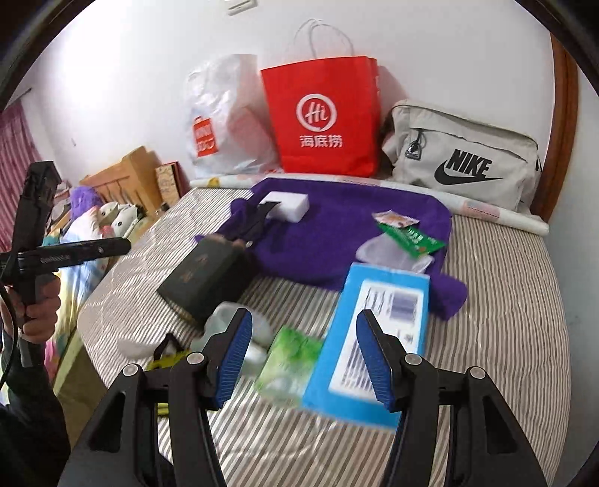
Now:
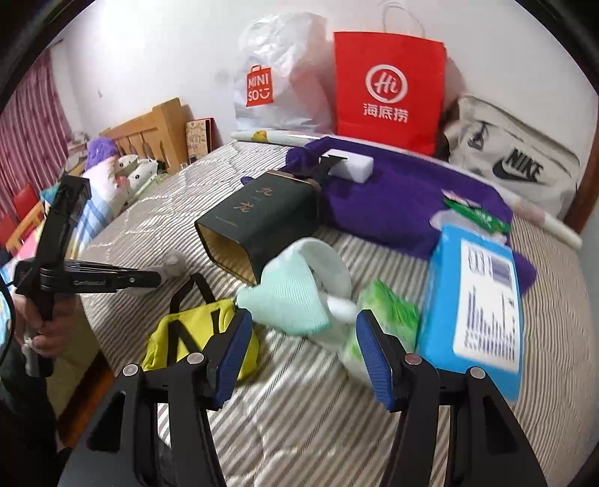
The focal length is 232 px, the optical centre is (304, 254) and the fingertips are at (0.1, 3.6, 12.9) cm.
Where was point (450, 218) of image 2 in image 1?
[377, 245]
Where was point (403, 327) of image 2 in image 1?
[307, 363]
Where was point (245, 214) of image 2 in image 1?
[186, 284]
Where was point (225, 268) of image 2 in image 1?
[187, 321]
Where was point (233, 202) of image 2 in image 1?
[181, 270]
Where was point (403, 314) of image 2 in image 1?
[310, 352]
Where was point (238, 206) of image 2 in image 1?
[183, 275]
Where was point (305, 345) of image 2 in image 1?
[241, 380]
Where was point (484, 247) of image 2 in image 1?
[389, 282]
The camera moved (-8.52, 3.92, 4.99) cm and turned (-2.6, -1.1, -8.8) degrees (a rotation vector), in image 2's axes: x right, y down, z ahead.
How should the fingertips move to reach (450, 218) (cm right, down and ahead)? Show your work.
Same point in image 1: (377, 245)
Lens distortion: too large to triangulate
Estimated depth: about 26.6 cm
Right of the camera: about 19.9 cm
Down from the camera: about -4.9 cm
Offset = (right, down, depth) - fingertips = (19.9, -4.9, 26.6) - (0.1, 3.6, 12.9) = (19.8, -8.5, 13.7) cm
Would the fingertips close on that exact spot? no
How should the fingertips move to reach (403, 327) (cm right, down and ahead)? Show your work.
Same point in image 1: (307, 363)
Lens distortion: too large to triangulate
Estimated depth: about 16.3 cm
Right of the camera: about 7.7 cm
Down from the camera: about 5.7 cm
Offset = (right, down, depth) - fingertips = (7.7, 5.7, 16.3) - (0.1, 3.6, 12.9) = (7.6, 2.1, 3.4) cm
Would the fingertips close on that exact spot? no
